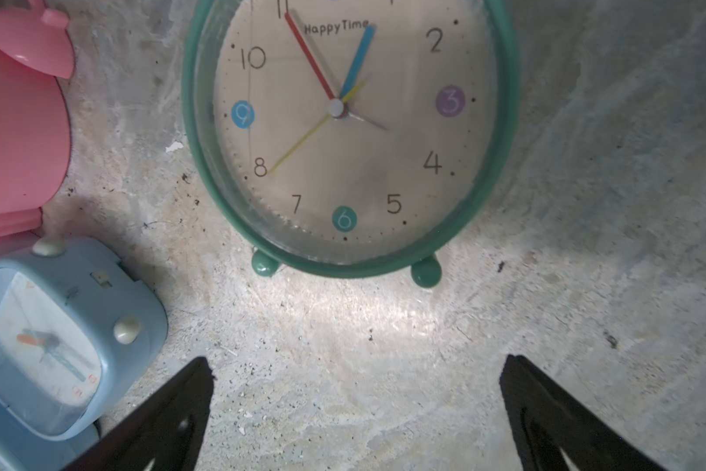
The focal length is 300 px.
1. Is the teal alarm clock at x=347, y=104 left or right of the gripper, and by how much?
Left 0.3 cm.
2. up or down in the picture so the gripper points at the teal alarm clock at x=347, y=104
Up.
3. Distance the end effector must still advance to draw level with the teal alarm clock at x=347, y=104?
About 6.6 cm.
